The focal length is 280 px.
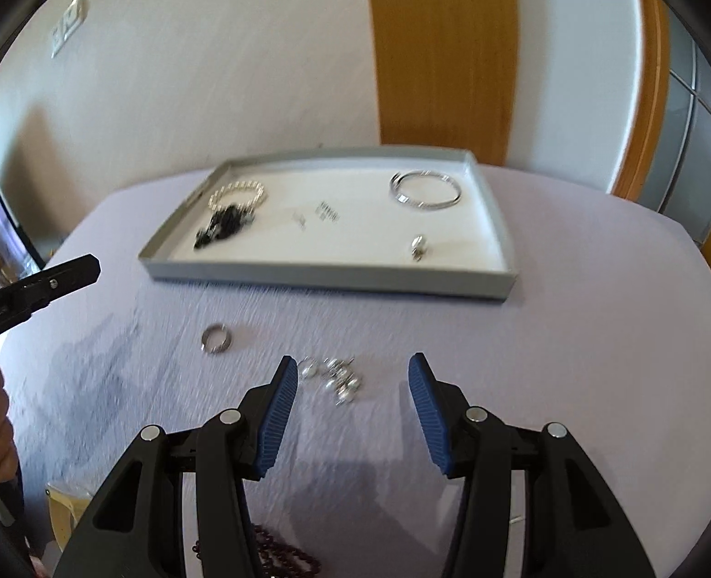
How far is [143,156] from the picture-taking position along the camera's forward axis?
379 millimetres

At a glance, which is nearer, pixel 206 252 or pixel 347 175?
pixel 206 252

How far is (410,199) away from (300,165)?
0.474 feet

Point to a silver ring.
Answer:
[216,339]

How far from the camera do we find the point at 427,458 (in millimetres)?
115

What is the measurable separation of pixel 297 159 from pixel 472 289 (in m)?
0.25

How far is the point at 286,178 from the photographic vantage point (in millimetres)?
304

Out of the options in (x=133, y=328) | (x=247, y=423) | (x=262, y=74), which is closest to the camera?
(x=247, y=423)

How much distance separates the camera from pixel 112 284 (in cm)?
22.0

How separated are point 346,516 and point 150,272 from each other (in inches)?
9.43

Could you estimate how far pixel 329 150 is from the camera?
0.29 meters

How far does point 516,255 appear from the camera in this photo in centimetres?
19.8

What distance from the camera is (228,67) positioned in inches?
10.35

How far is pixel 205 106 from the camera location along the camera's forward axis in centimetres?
30.9

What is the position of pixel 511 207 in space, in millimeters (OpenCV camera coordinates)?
(155, -81, 242)

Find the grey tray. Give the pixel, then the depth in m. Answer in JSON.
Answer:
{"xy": [336, 277], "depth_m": 0.174}

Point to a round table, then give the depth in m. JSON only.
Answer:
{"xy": [560, 341], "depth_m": 0.146}

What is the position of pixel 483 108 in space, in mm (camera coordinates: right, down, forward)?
(148, -208, 254)

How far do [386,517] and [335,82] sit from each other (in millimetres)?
398

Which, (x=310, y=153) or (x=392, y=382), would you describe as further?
(x=310, y=153)
